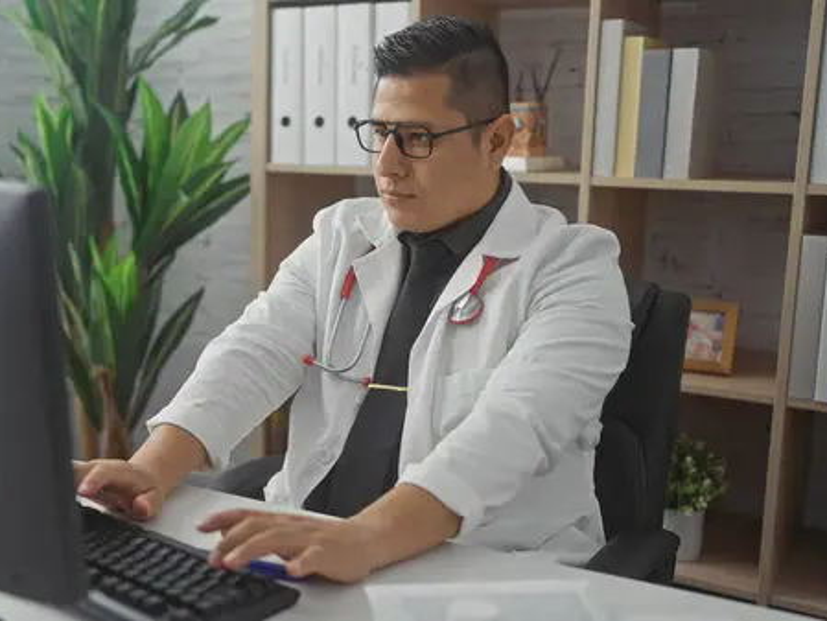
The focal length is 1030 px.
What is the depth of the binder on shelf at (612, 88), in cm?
216.0
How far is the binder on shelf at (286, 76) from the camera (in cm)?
248.2
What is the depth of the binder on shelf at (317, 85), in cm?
243.4
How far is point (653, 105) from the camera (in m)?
2.129
